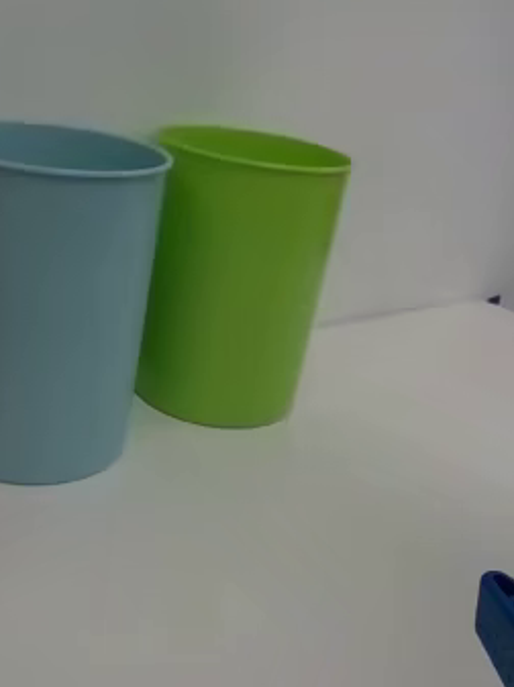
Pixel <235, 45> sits 69.8 cm from the camera.
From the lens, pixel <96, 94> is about 62.9 cm away.
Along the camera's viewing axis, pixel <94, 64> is 61.9 cm out.
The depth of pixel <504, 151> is 101.5 cm.
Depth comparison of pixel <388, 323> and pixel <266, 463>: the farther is pixel <388, 323>.
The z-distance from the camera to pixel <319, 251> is 65.2 cm.
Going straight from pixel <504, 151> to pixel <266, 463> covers 57.9 cm.
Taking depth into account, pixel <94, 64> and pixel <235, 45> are 13.8 cm apart.
